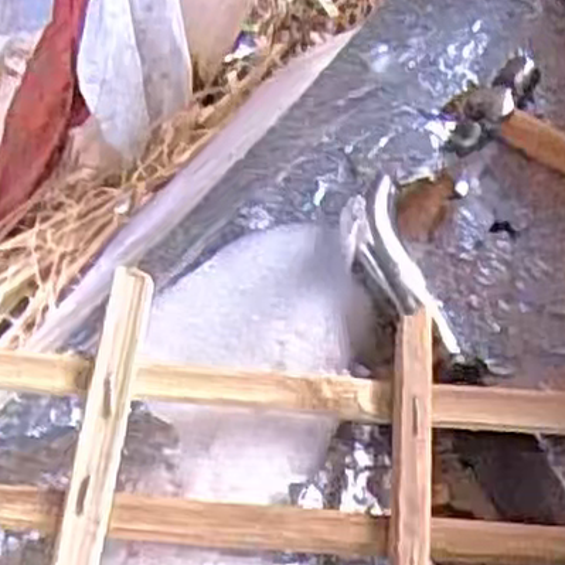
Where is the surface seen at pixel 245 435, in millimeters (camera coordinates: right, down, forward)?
(-18, 75, 511)

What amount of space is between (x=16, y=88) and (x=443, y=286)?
28.35 inches

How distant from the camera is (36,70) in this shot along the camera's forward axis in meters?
1.116

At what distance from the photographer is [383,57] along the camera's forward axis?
0.655m

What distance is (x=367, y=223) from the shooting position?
54.5 cm

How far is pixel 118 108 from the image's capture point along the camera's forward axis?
117.7cm

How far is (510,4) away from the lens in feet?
2.190

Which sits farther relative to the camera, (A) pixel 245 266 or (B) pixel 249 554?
(A) pixel 245 266

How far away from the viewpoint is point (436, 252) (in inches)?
22.57

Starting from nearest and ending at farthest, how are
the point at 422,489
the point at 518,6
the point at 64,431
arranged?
the point at 422,489, the point at 64,431, the point at 518,6

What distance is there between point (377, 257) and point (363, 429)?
0.092 meters

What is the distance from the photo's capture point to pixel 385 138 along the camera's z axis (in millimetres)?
611

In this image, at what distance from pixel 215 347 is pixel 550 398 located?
0.175 meters

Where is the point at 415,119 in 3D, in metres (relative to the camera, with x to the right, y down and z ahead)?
(0.084, -0.102, 0.615)

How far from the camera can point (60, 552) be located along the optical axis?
0.464m

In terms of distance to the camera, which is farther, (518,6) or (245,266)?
(518,6)

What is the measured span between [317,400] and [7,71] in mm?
748

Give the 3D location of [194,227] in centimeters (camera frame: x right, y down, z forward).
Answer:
(-5.4, -3.5, 62.2)

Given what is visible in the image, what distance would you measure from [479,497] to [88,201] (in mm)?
774

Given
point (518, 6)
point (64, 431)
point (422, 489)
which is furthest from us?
point (518, 6)

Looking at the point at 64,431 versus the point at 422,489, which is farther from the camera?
the point at 64,431

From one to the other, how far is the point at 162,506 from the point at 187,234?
0.191m

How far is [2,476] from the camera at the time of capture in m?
0.533
